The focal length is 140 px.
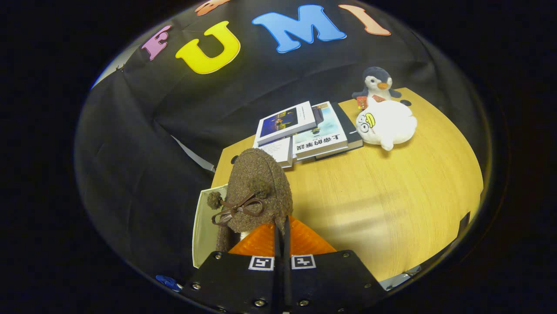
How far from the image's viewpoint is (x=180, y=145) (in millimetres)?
873

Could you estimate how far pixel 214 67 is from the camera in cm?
48.2

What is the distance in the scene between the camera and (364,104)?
390mm

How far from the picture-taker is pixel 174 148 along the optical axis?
80.2 cm

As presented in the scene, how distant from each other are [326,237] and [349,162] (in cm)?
25.7

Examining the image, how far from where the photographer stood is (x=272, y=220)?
0.13m

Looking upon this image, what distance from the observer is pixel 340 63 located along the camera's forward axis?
0.47 metres

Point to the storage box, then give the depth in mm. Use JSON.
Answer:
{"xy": [203, 226], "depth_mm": 307}

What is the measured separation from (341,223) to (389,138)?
28.8 cm

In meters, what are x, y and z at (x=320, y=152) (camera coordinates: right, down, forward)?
(0.114, -0.033, 0.413)

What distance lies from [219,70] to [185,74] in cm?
21.3

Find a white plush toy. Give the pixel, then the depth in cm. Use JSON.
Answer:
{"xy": [387, 124], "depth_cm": 29.7}

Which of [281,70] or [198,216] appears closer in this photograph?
[198,216]

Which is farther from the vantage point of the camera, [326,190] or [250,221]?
[326,190]

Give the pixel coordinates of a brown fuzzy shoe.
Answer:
[261,187]

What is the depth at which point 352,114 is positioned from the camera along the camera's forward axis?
512mm

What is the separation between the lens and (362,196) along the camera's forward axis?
323 mm

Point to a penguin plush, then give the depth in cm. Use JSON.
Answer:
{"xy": [377, 85], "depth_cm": 30.6}

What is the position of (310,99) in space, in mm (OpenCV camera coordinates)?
(146, -371, 655)

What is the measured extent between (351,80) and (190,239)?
57.26 inches

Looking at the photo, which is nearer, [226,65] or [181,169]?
[226,65]

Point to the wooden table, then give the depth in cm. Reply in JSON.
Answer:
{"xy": [391, 205], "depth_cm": 26.3}
